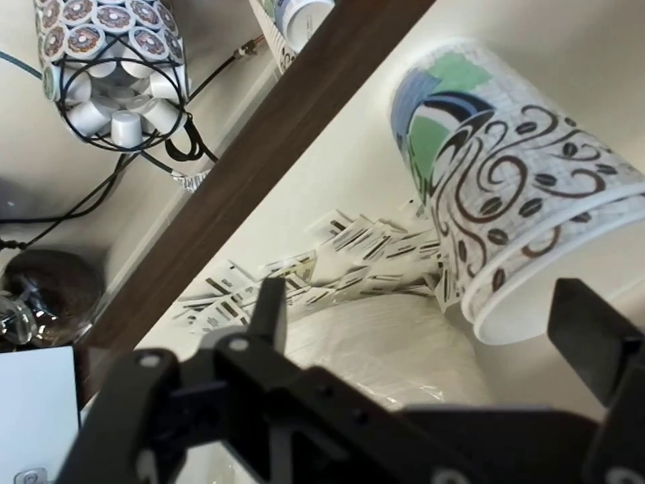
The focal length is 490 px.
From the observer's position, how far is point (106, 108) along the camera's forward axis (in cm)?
68.2

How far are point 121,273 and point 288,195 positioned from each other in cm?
102.3

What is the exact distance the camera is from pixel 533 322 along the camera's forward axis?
0.655ft

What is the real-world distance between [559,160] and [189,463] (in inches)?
15.61

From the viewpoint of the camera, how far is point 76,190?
1.066 metres

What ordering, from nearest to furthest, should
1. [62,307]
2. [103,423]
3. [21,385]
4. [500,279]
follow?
[103,423]
[500,279]
[21,385]
[62,307]

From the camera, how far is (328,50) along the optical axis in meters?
0.262

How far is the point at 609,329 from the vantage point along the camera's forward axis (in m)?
0.127

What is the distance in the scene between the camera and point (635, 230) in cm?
16.3

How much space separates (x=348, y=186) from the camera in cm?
29.5

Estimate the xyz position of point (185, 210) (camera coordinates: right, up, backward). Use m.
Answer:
(-0.094, 0.021, -0.338)

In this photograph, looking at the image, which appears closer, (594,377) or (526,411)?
(526,411)

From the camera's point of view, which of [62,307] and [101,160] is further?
[62,307]

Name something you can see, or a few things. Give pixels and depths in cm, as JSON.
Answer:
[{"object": "patterned cup", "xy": [509, 169], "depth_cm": 18.2}]

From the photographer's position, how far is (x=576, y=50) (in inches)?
10.50

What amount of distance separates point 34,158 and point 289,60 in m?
0.649

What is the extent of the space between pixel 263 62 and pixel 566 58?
0.682 meters

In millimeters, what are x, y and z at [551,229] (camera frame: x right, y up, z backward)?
(76, 4, -164)
